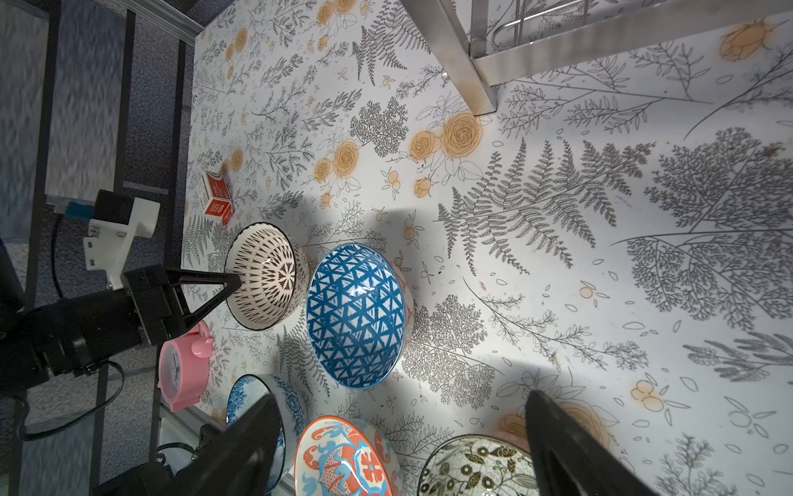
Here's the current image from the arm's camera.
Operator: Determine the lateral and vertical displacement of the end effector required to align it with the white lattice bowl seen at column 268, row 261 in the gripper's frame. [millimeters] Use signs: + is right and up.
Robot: [-174, -85]
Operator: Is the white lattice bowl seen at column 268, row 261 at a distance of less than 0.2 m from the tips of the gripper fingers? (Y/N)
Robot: N.
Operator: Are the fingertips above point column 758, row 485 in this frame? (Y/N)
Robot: Y.
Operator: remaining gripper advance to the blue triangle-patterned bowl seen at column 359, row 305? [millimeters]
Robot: 176
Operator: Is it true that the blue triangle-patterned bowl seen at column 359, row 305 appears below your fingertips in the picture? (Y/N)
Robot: N.
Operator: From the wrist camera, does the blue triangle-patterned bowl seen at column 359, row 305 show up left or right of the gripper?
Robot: left
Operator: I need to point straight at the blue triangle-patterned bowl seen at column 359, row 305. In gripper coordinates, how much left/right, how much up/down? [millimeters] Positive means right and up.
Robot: [-45, -93]
